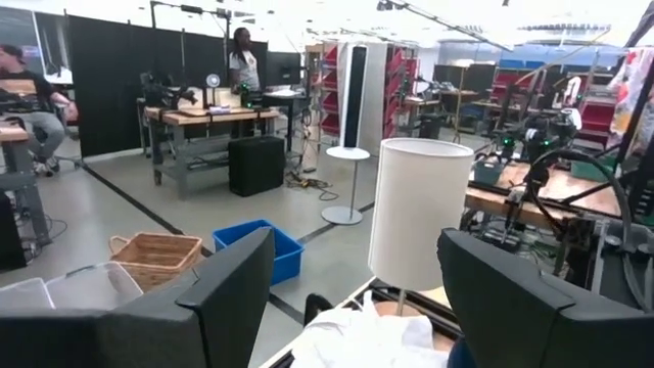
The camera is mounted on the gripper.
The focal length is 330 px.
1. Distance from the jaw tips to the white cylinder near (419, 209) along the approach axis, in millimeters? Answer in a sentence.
The gripper's remaining advance to be level with the white cylinder near (419, 209) is 391 mm.
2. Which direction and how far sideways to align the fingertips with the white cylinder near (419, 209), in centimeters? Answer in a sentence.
Laterally, the white cylinder near (419, 209) lies away from the gripper tips by 13.3 cm right.
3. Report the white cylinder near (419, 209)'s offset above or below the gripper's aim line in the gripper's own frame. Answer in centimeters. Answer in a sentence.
The TCP, moving up or down in gripper coordinates to center on the white cylinder near (419, 209), needs to go 15.9 cm down.
